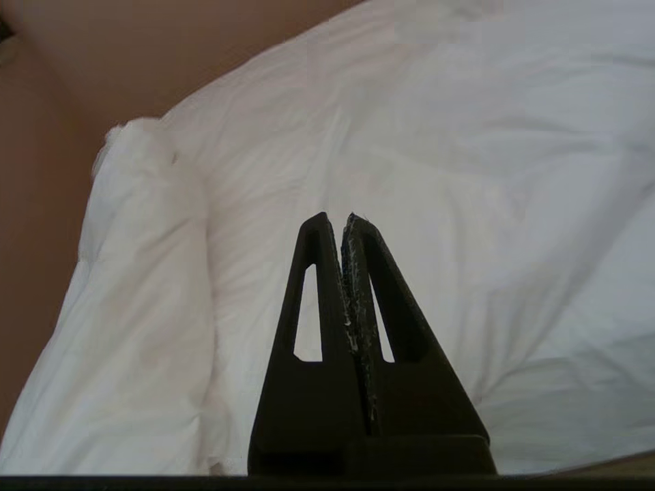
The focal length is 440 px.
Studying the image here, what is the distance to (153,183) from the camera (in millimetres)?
749

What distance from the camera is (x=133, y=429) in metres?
0.465

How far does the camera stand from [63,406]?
0.474m

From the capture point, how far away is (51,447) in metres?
0.447

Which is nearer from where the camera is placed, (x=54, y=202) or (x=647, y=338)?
(x=647, y=338)

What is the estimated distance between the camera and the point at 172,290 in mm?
632

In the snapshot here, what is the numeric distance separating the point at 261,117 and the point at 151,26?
4.863ft

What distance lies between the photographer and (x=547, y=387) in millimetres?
518

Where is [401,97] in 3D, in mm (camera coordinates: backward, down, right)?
(-753, -250, 124)

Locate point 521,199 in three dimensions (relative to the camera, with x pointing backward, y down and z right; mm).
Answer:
(-528, -54, 228)

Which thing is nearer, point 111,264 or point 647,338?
point 647,338

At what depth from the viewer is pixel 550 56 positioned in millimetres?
587

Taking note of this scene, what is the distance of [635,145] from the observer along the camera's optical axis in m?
0.517

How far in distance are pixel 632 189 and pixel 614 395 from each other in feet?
0.784

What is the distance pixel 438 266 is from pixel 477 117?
241 millimetres

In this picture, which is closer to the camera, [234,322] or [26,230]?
[234,322]

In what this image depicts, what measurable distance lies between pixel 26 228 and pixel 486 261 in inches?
80.01
